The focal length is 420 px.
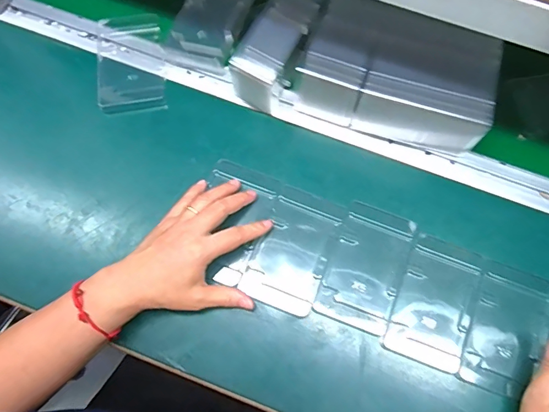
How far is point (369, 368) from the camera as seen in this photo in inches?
16.26

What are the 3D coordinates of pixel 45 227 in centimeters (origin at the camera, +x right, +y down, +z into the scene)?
(-25.0, 2.3, 47.7)

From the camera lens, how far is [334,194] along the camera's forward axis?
46.6 cm

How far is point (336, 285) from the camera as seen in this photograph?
1.438ft

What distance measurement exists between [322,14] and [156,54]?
0.705 feet

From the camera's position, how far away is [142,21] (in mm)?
541

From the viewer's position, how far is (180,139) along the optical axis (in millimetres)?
499

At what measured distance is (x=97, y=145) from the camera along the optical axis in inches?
19.92

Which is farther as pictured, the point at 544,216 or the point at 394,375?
the point at 544,216

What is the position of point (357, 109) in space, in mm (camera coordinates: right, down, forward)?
(94, -109, 464)

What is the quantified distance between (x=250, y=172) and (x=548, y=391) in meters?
0.364

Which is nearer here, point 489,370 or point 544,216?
point 489,370

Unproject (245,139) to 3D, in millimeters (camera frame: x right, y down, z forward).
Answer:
(-33, -78, 495)

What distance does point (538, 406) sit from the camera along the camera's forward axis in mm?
364

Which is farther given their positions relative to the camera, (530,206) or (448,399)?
(530,206)

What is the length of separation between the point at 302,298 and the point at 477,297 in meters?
0.184

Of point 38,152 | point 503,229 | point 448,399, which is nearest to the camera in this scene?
point 448,399

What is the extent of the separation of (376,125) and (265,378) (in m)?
0.300

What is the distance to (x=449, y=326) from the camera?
0.419m

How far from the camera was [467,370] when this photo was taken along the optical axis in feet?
1.328

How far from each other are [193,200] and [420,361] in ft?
0.937

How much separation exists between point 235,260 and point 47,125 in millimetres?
281

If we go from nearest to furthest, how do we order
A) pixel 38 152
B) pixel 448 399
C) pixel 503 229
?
pixel 448 399 → pixel 503 229 → pixel 38 152
